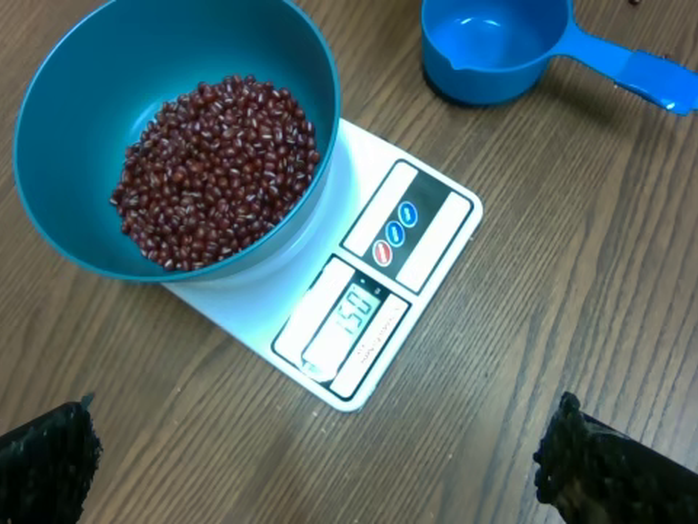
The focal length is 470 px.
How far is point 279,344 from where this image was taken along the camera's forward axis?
10.72 inches

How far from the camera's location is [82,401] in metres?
0.29

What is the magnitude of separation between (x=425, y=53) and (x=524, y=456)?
0.25 m

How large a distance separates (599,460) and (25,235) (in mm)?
379

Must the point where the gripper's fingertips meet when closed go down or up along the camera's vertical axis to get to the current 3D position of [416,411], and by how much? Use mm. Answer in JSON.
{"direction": "down", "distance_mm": 52}

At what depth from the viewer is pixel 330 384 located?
0.875 ft

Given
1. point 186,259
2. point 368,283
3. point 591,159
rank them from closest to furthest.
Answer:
point 186,259 < point 368,283 < point 591,159

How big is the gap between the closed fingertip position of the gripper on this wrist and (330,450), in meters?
0.19

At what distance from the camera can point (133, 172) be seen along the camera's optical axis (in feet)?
0.92

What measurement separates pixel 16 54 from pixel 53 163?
8.50 inches

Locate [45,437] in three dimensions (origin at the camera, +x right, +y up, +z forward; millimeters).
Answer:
(-52, -30, 77)

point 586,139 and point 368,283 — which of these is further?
point 586,139

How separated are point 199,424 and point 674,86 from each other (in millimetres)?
328

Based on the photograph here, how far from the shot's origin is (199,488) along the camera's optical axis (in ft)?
0.90

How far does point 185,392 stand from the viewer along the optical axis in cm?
28.9

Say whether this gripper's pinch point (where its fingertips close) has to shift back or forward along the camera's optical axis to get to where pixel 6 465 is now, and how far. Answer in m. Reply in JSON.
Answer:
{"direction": "back", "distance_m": 0.027}

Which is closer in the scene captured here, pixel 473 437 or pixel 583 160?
pixel 473 437

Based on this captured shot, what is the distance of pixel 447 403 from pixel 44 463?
9.00 inches

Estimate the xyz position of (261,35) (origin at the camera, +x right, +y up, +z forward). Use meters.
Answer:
(-0.050, 0.128, 0.264)

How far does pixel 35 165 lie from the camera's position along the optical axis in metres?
0.23

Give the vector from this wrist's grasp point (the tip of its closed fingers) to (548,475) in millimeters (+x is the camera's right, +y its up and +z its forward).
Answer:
(48, -11, 6)

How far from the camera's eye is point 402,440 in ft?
0.89

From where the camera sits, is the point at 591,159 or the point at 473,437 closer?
the point at 473,437

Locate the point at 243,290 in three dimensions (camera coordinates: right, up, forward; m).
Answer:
(-0.064, -0.017, 0.282)

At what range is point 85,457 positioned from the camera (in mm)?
90

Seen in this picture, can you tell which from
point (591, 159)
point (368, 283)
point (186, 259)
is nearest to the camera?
point (186, 259)

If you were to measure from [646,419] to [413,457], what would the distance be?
12.8 cm
